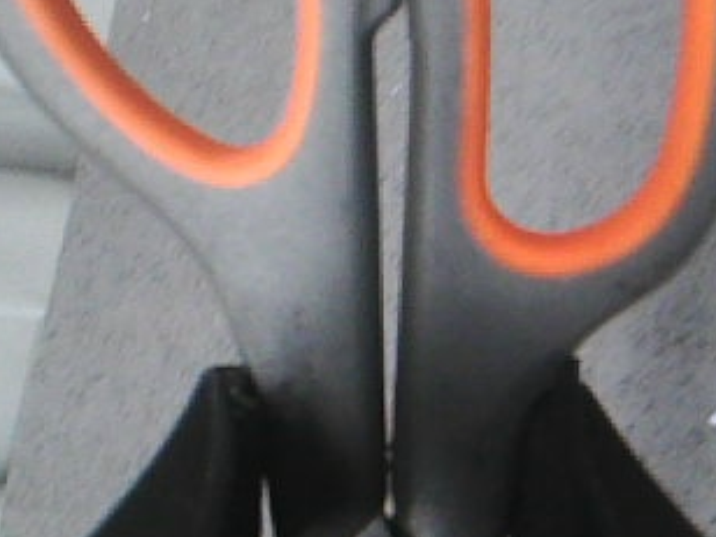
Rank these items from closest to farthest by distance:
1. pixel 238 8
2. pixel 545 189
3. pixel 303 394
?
pixel 303 394 → pixel 545 189 → pixel 238 8

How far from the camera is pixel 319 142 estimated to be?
100 millimetres

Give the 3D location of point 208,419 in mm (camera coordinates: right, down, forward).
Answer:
(-13, 13, 102)

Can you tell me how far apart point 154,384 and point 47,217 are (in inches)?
4.33

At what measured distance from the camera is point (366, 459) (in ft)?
0.358

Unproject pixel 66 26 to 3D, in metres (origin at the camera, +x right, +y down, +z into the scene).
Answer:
(-0.025, -0.021, 0.099)

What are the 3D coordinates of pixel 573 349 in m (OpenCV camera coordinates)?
(0.020, 0.007, 0.105)

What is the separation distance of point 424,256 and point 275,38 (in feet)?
1.450

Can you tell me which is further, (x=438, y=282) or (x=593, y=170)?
(x=593, y=170)

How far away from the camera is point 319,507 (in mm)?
110

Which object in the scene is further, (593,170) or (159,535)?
(593,170)

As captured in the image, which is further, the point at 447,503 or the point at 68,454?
the point at 68,454

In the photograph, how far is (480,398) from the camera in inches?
4.19

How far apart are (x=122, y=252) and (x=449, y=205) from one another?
1.613 ft

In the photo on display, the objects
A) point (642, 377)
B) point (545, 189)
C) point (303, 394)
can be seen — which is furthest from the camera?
point (545, 189)

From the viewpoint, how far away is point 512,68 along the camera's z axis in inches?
17.69

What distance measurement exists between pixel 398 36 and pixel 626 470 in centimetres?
39.7

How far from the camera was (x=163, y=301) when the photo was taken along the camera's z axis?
555 millimetres

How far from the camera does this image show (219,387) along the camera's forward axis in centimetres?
10.9

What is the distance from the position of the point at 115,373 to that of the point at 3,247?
82mm

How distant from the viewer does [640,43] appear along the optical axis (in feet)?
1.366

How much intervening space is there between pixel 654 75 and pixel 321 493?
335 mm

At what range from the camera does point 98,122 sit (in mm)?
100
